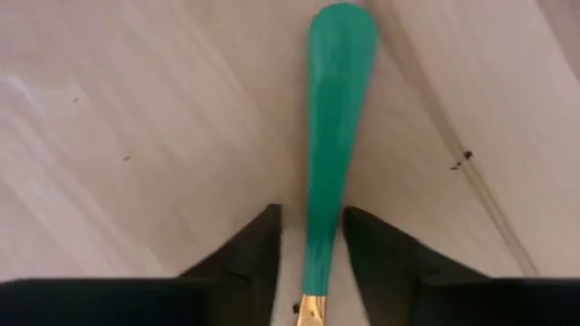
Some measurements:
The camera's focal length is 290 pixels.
green-handled utensil (x, y) - (331,136)
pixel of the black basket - No black basket in view.
